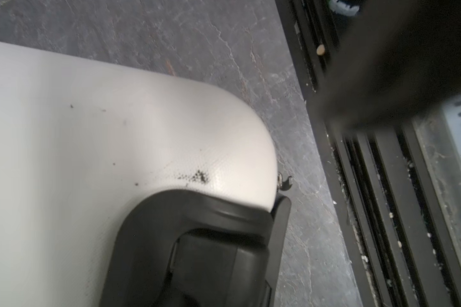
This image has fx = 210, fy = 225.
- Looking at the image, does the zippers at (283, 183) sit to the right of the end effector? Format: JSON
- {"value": true}
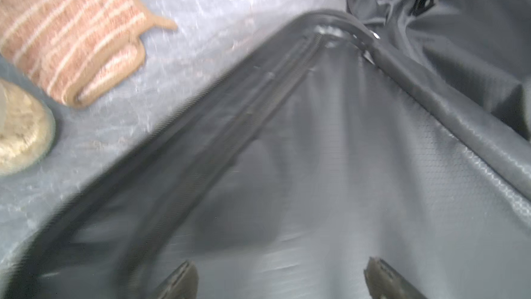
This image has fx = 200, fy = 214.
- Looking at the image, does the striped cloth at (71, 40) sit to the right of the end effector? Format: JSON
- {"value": false}
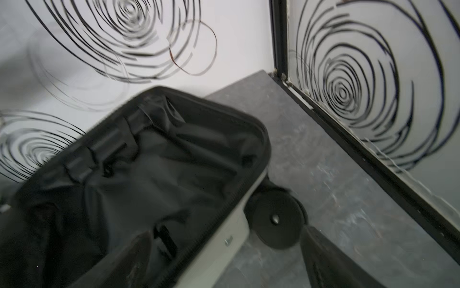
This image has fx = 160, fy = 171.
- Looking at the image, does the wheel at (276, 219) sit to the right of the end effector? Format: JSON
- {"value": true}
